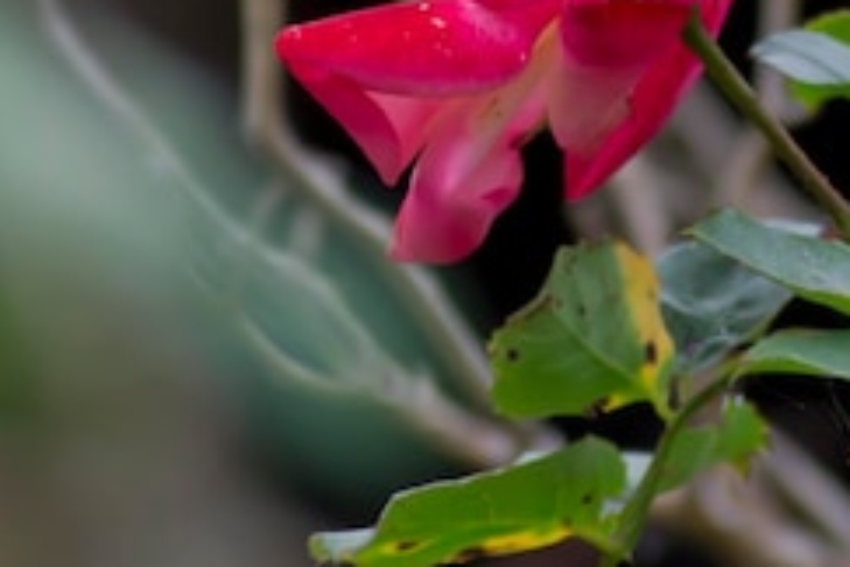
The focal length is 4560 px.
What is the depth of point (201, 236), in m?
0.673
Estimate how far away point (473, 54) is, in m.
0.509
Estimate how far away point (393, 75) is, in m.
0.508
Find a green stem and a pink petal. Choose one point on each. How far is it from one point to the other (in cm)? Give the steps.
Green stem: at (781, 141), depth ≈ 51.9 cm
Pink petal: at (411, 47), depth ≈ 50.7 cm
Difference in the image plane ≈ 4.3 cm
Depth difference = 51.9 − 50.7 = 1.2 cm
Distance = √(difference in the image plane² + depth difference²) = √(4.3² + 1.2²) = 4.5 cm
